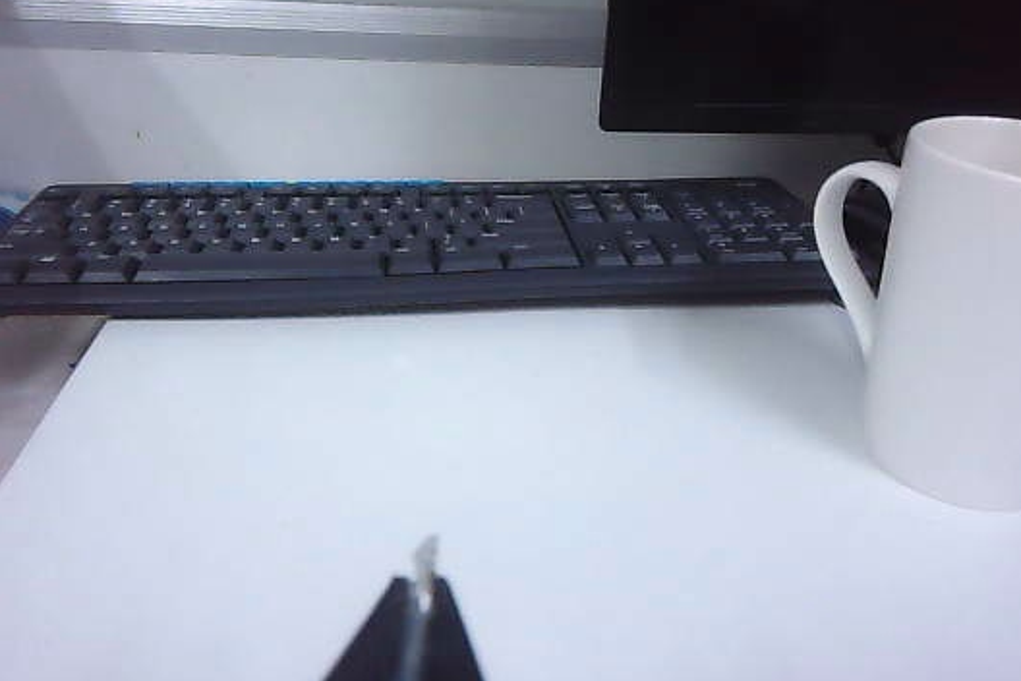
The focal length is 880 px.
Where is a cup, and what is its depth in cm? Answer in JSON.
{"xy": [985, 335], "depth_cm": 28.6}
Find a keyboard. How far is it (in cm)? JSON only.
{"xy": [138, 248], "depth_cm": 41.4}
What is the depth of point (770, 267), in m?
0.43
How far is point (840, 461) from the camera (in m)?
0.33
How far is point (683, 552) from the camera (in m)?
0.28
